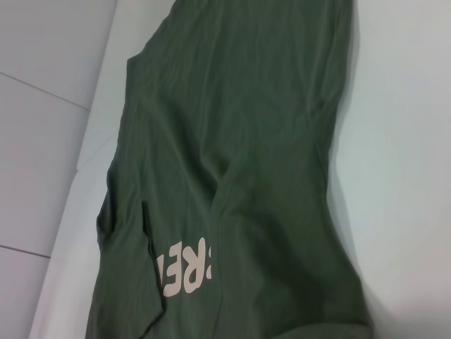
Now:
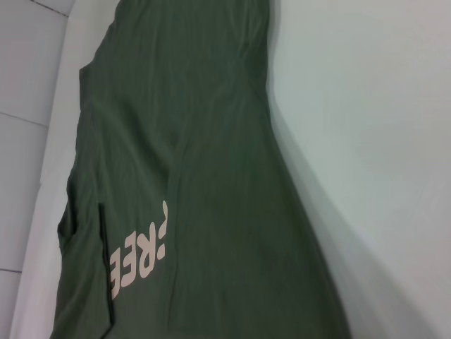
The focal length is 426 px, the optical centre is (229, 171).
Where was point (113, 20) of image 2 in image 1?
[168, 15]
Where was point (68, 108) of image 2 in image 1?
[112, 95]
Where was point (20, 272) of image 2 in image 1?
[48, 257]
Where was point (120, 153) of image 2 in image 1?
[168, 165]
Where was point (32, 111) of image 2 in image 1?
[74, 92]
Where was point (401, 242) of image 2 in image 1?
out of view
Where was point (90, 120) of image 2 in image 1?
[136, 117]
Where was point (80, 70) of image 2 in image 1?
[128, 60]
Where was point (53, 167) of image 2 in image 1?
[92, 154]
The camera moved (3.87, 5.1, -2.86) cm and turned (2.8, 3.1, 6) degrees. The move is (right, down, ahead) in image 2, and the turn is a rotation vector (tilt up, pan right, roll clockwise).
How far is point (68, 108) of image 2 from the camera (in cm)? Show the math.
Same point in image 1: (112, 95)
Lens distortion: small
With the camera's turn undone = (112, 95) rotated by (-2.8, -3.1, -6) degrees = (81, 129)
Disparity in y = 129 − 108 = 21 px
Pixels from centre = 129 − 171 = -42 px
Depth = (focal length × move down − pixels from centre × move ahead) ÷ disparity = (426 × 5.1 − (-42) × (-2.86)) ÷ 21 = (2172.6 − 120.12) ÷ 21 = 2052.48 ÷ 21 = 97.7 cm
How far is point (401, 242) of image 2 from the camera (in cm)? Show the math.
Same point in image 1: out of view, so can't triangulate
Depth ≈ 21.0 cm
